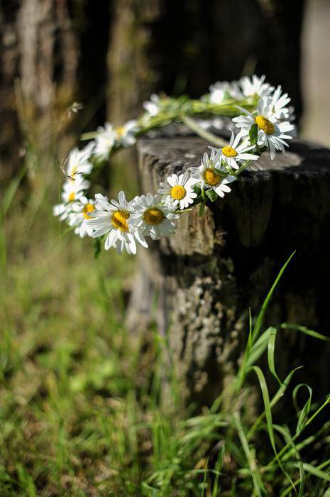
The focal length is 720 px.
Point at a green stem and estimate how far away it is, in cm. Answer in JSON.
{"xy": [202, 131], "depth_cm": 60.3}
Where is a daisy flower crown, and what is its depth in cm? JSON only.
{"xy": [183, 188], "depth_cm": 50.5}
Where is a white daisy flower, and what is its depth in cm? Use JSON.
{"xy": [115, 224], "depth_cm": 51.6}
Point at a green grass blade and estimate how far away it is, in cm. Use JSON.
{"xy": [269, 418], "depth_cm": 50.4}
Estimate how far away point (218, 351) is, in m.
0.614
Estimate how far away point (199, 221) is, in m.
0.554
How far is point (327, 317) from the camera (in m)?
0.616
